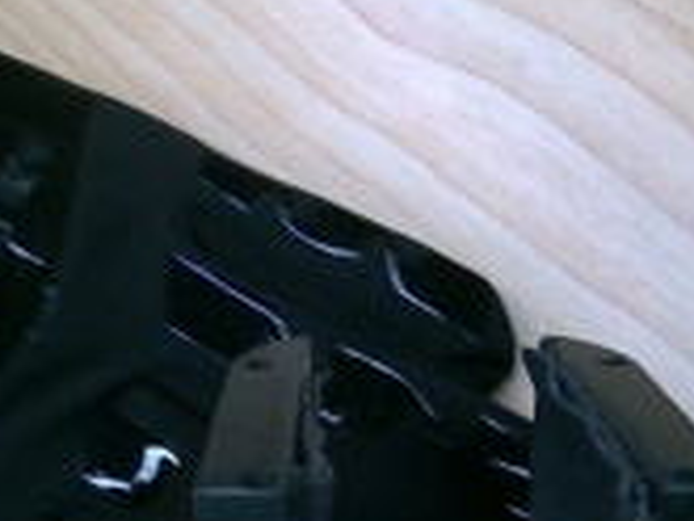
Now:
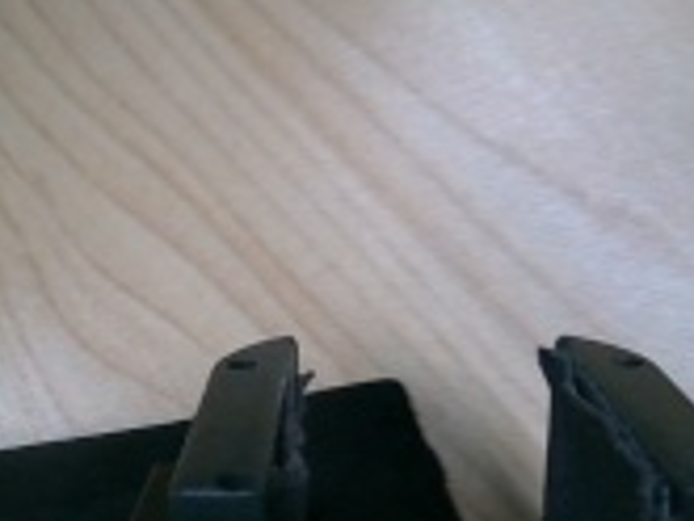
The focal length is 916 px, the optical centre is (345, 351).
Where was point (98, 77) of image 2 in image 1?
out of view
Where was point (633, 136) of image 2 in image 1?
out of view
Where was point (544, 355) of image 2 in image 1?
on the gripper
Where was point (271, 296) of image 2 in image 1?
out of view
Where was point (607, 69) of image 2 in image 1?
out of view
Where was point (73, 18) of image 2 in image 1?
out of view
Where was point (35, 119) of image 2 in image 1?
out of view
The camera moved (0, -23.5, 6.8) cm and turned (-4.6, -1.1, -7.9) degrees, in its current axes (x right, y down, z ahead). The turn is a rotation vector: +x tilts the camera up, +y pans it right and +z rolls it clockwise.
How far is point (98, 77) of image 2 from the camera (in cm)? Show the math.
In image 1: out of view, so can't triangulate
Depth by eye ≈ 13.8 cm
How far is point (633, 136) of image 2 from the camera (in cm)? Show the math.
In image 1: out of view, so can't triangulate
Depth by eye ≈ 12.7 cm
